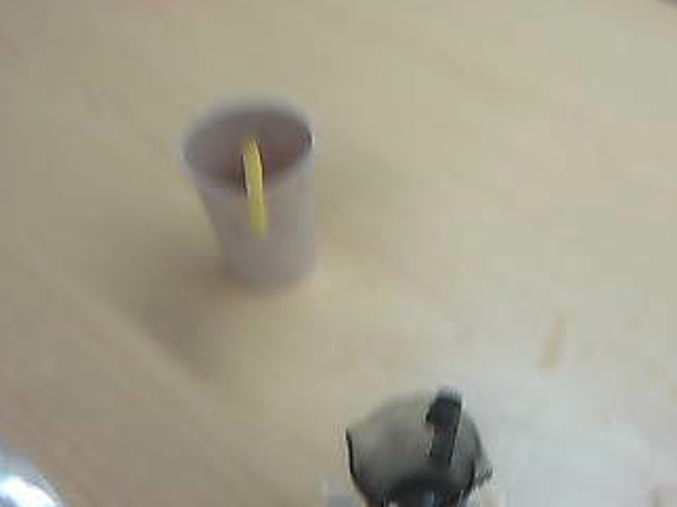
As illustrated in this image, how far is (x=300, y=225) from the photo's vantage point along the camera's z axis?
1.803ft

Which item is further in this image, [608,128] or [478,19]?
[478,19]

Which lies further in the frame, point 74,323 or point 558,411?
point 74,323

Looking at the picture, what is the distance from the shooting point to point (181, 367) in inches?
21.90

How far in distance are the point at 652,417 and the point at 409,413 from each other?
0.440 ft

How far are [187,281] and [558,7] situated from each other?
37.3 cm

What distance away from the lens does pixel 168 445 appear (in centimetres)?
52.5

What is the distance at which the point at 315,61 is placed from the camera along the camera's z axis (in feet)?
2.39

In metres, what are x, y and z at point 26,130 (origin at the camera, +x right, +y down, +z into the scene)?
(-0.219, -0.088, 0.705)

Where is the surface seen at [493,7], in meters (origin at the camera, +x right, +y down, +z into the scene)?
(0.125, -0.200, 0.752)

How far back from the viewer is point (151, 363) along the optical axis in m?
0.56

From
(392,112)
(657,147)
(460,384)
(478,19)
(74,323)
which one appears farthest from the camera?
(478,19)

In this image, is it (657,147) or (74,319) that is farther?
(657,147)

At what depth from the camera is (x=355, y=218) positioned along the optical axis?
61.6 cm

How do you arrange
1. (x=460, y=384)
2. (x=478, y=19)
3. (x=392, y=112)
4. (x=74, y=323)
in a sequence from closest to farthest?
(x=460, y=384) → (x=74, y=323) → (x=392, y=112) → (x=478, y=19)

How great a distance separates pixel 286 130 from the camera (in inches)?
21.78

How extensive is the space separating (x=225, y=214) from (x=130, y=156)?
174 millimetres

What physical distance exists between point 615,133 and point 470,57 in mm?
133

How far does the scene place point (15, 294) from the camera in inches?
23.82

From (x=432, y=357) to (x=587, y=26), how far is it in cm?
33.2

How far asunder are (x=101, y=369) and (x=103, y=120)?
0.22 meters

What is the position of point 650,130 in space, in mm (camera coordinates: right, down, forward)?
(217, -85, 641)

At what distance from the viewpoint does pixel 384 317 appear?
0.56 m
